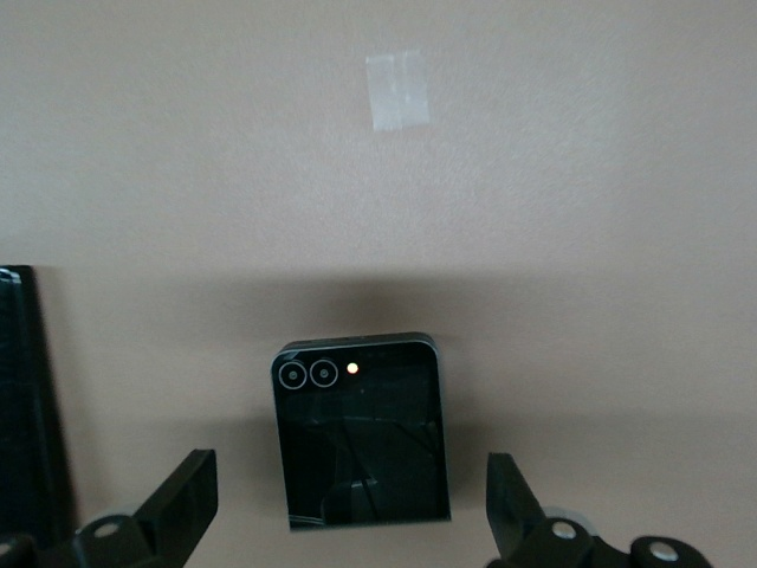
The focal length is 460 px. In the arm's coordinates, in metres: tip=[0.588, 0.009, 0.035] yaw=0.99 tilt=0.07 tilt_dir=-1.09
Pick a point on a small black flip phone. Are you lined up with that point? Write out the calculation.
Small black flip phone: pixel (362, 432)
Where the gripper would land: (358, 434)
Gap right in the image ≈ 0.002 m
Gap up in the image ≈ 0.001 m
Image right, in the arm's axes = (cos(yaw), sin(yaw)) = (cos(0.99), sin(0.99)) = (0.549, 0.836)
Image up, in the arm's axes = (-sin(yaw), cos(yaw)) = (-0.836, 0.549)
Move = gap right * image right + gap up * image up = 0.002 * (0.549, 0.836) + 0.001 * (-0.836, 0.549) = (0.000, 0.002) m
Goal = tip + move = (0.588, 0.009) + (0.000, 0.002) = (0.588, 0.011) m
Length of the move = sqrt(0.000^2 + 0.002^2) = 0.002 m
Lined up (within 0.02 m)? 0.002 < 0.02, so yes
